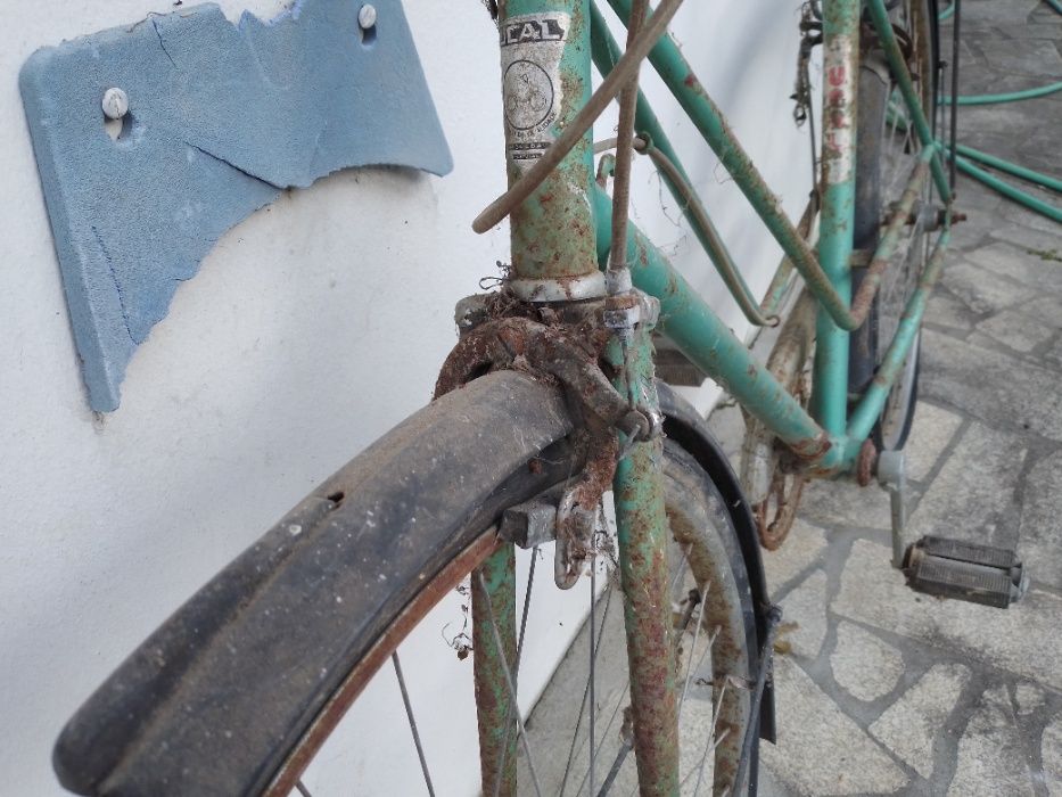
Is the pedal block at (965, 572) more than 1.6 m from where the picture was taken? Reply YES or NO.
NO
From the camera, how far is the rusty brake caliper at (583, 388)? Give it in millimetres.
Close to 575 mm.
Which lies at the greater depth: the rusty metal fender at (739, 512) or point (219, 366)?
The rusty metal fender at (739, 512) is farther.
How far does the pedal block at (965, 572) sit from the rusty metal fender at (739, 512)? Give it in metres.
That's roughly 0.379 m.
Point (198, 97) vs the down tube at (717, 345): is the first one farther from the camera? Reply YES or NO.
NO
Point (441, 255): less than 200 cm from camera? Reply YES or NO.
YES
